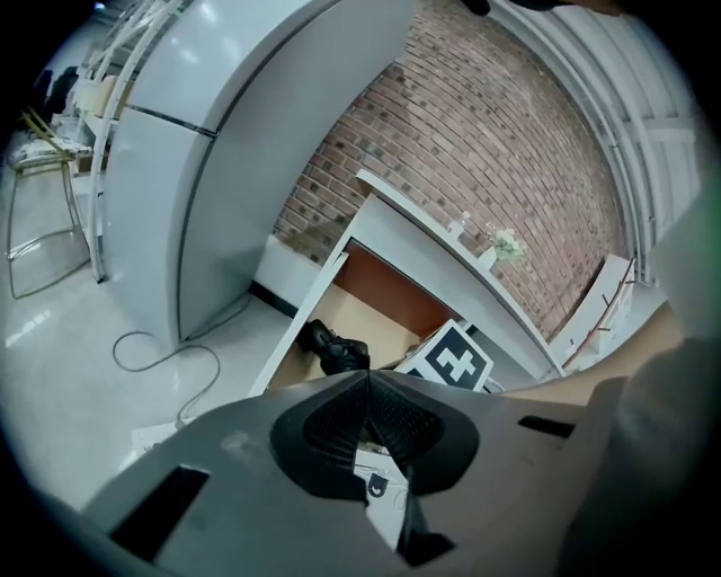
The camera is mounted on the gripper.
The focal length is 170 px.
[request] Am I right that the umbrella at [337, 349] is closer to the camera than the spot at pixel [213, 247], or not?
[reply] yes
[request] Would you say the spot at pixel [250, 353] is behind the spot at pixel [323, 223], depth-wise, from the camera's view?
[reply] no
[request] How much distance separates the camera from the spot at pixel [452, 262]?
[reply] That's 0.279 m.
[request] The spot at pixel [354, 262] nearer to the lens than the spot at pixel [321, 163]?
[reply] yes
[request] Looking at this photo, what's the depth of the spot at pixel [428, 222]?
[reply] Its depth is about 0.209 m.
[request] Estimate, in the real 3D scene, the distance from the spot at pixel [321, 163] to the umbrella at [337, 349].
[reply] I get 0.791 m.
